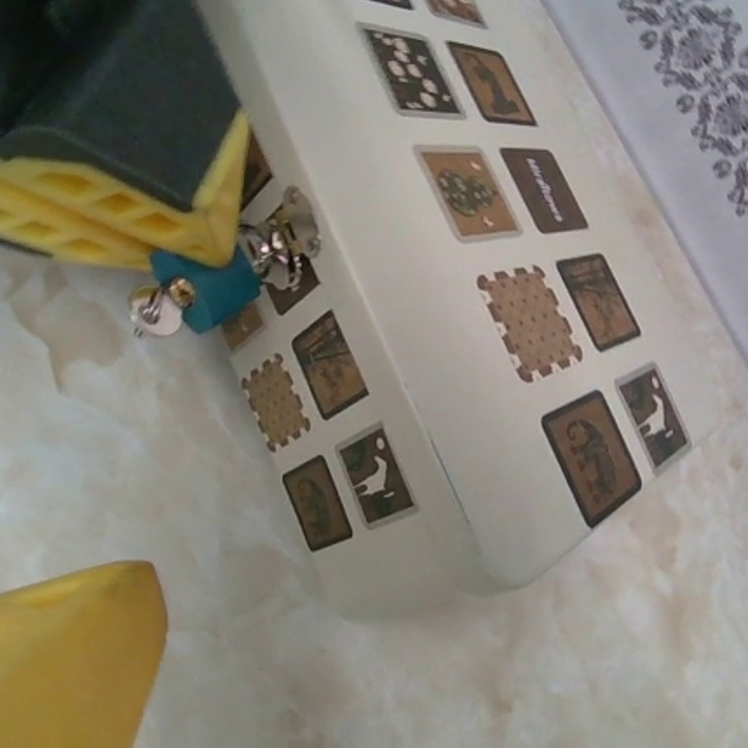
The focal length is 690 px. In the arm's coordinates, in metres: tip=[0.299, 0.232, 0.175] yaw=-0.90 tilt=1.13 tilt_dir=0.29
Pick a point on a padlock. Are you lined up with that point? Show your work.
Padlock: pixel (199, 281)
Where the gripper would land if lowered vertically: (137, 680)
Error right in the image ≈ -0.028 m, ignoring height (the point only appears right of the landing spot because of the viewpoint)
Error up in the image ≈ 0.086 m
Image right, in the arm's axes = (cos(yaw), sin(yaw)) = (cos(-0.90), sin(-0.90)) = (0.622, -0.783)
Image up, in the arm's axes = (-sin(yaw), cos(yaw)) = (0.783, 0.622)
Move = error right × image right + error up × image up = -0.028 × (0.622, -0.783) + 0.086 × (0.783, 0.622) = (0.050, 0.075) m
Target = tip + move = (0.299, 0.232) + (0.050, 0.075) = (0.349, 0.307) m
Distance to move = √(0.050² + 0.075²) = 0.090 m
Lined up (within 0.02 m)? 0.090 ≥ 0.02, so no
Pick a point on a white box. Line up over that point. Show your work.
White box: pixel (443, 349)
Where the gripper would land if lowered vertically: (137, 680)
Error right in the image ≈ 0.042 m
Error up in the image ≈ 0.087 m
Image right, in the arm's axes = (cos(yaw), sin(yaw)) = (cos(-0.90), sin(-0.90)) = (0.622, -0.783)
Image up, in the arm's axes = (-sin(yaw), cos(yaw)) = (0.783, 0.622)
Move = error right × image right + error up × image up = 0.042 × (0.622, -0.783) + 0.087 × (0.783, 0.622) = (0.094, 0.021) m
Target = tip + move = (0.299, 0.232) + (0.094, 0.021) = (0.393, 0.253) m
Distance to move = √(0.094² + 0.021²) = 0.096 m
Lined up to begin with (within 0.02 m)? 0.096 ≥ 0.02, so no
